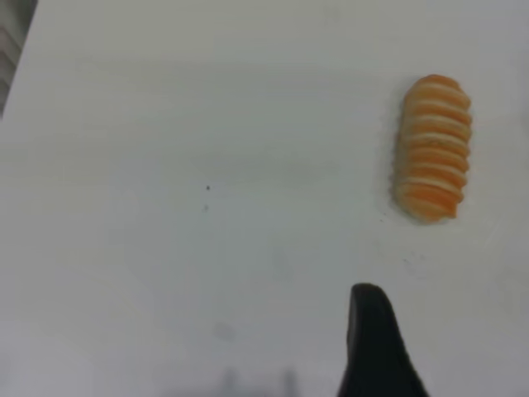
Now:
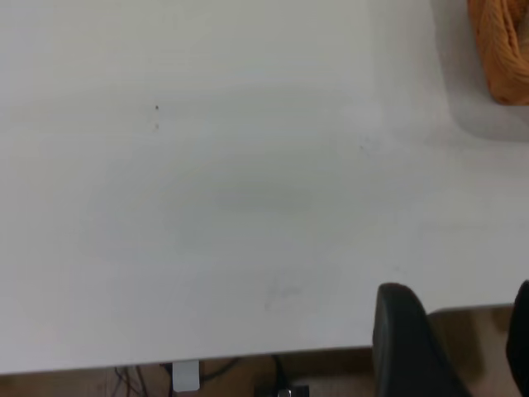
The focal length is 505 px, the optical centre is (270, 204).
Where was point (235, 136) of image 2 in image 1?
[280, 229]
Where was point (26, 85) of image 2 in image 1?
[86, 147]
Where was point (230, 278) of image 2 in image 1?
[255, 380]
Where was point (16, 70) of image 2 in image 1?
[79, 130]
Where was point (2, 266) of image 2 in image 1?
[38, 331]
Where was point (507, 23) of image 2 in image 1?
out of view
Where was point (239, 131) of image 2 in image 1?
[285, 225]
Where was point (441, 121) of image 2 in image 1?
[491, 246]
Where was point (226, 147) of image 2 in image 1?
[270, 240]
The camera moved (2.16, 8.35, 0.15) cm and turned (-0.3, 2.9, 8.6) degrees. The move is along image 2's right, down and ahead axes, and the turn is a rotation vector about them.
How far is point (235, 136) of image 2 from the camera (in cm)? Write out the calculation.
In image 1: (280, 229)
Lens distortion: small
Corrected for the turn = (280, 229) rotated by (0.3, -2.9, -8.6) degrees = (258, 227)
Shift in y = 227 - 136 = 91 px
Pixels from centre = 227 - 204 = 23 px
Depth = (focal length * move down - pixels from centre * move ahead) / shift = (505 * 8.35 - 23 * 0.15) / 91 = (4216.75 - 3.45) / 91 = 4213.3 / 91 = 46.3 cm
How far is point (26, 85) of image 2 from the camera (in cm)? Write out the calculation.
In image 1: (86, 147)
Lens distortion: small
Corrected for the turn = (86, 147) rotated by (0.3, -2.9, -8.6) degrees = (50, 174)
Shift in y = 174 - 85 = 89 px
Pixels from centre = 174 - 204 = -30 px
Depth = (focal length * move down - pixels from centre * move ahead) / shift = (505 * 8.35 - (-30) * 0.15) / 89 = (4216.75 - (-4.5)) / 89 = 4221.25 / 89 = 47.4 cm
